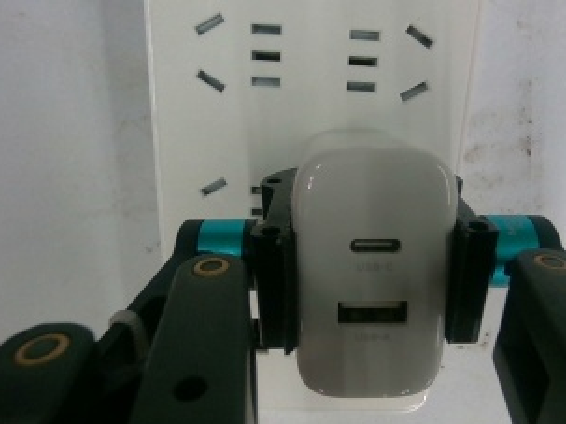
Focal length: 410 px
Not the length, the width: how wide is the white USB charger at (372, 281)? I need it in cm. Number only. 3.2
